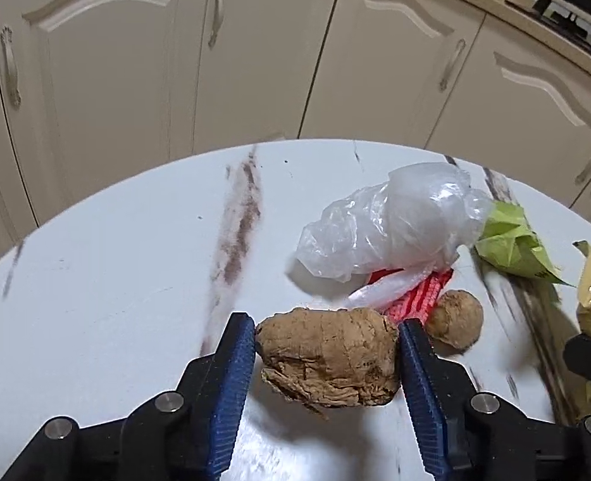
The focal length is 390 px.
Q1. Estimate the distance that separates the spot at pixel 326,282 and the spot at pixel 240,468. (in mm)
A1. 97 mm

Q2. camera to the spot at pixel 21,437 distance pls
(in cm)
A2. 11.3 cm

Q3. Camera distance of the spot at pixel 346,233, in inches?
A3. 7.0 in

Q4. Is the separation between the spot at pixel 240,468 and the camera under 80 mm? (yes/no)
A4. No

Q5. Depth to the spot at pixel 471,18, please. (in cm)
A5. 76.6 cm

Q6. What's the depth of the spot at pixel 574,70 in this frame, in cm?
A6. 66.6 cm

